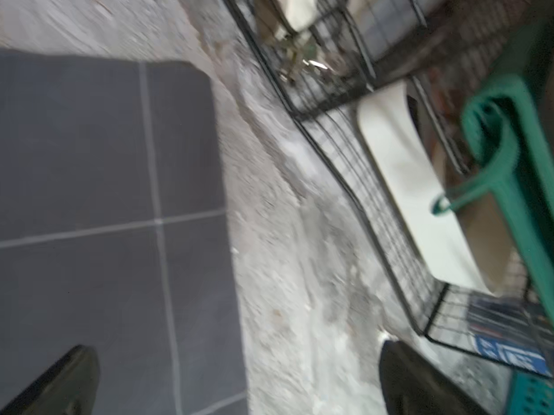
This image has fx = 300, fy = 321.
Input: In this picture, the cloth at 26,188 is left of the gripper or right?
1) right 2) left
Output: 2
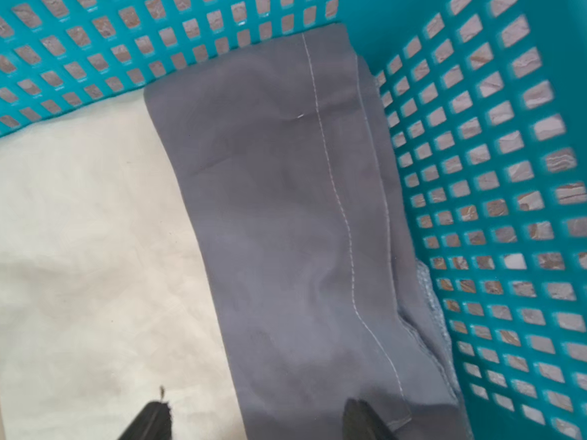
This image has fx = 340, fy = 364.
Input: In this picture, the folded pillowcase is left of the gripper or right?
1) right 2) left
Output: 2
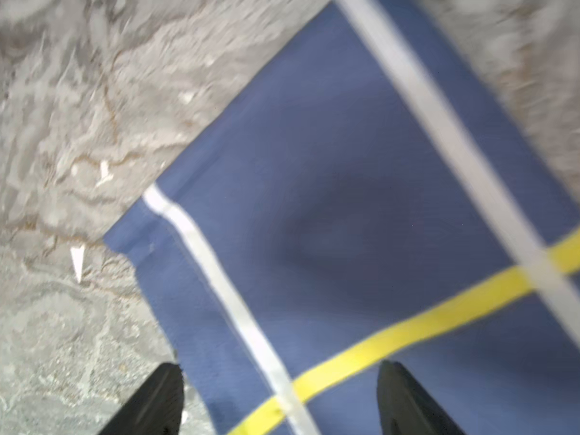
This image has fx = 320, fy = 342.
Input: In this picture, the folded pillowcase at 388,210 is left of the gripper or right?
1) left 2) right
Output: 2
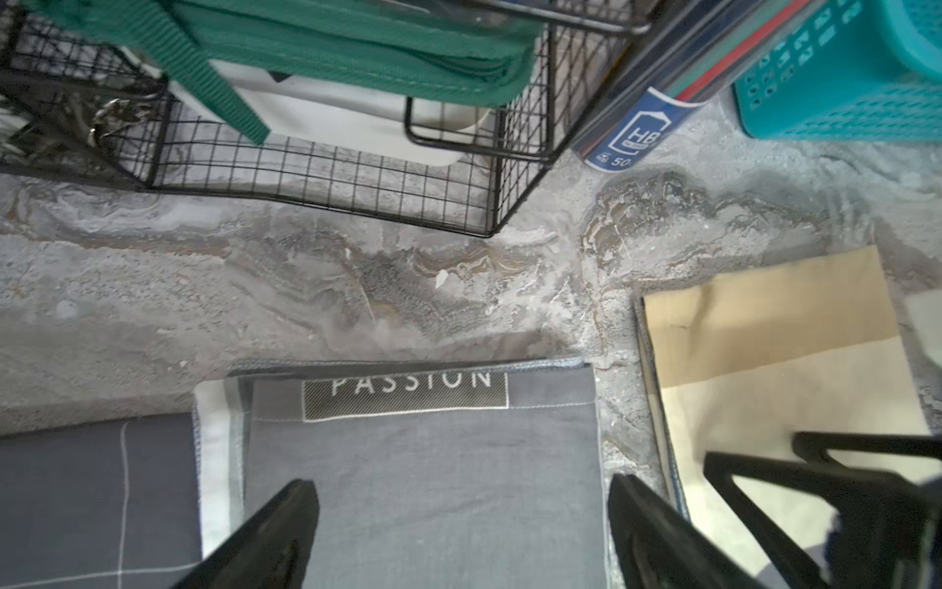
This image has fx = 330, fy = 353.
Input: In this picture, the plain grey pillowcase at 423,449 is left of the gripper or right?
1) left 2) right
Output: 1
